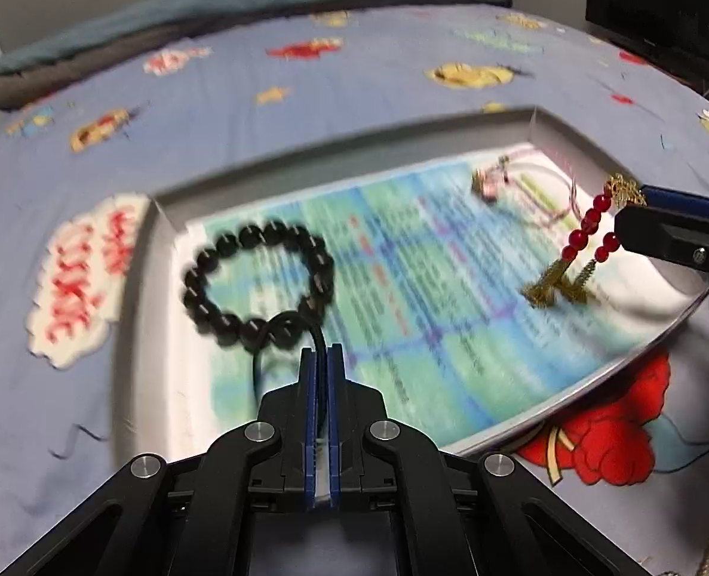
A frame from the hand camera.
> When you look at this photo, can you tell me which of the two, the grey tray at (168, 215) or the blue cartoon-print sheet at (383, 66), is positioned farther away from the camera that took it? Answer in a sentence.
Looking at the grey tray at (168, 215) and the blue cartoon-print sheet at (383, 66), the one further back is the blue cartoon-print sheet.
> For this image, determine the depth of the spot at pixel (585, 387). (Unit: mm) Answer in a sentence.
The spot at pixel (585, 387) has a depth from the camera of 109 mm.
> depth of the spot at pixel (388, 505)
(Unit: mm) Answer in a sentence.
The spot at pixel (388, 505) has a depth from the camera of 69 mm.
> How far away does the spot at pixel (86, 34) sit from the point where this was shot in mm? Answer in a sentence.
The image puts the spot at pixel (86, 34) at a depth of 581 mm.
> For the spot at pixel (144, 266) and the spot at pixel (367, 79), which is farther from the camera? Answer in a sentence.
Given the spot at pixel (144, 266) and the spot at pixel (367, 79), the farther one from the lens is the spot at pixel (367, 79).
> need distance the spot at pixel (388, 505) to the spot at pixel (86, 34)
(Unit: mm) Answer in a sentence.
The vector from the spot at pixel (388, 505) to the spot at pixel (86, 34) has a length of 1100 mm.
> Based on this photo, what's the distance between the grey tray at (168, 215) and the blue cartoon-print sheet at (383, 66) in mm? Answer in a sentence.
Measured point to point, the grey tray at (168, 215) and the blue cartoon-print sheet at (383, 66) are 355 mm apart.
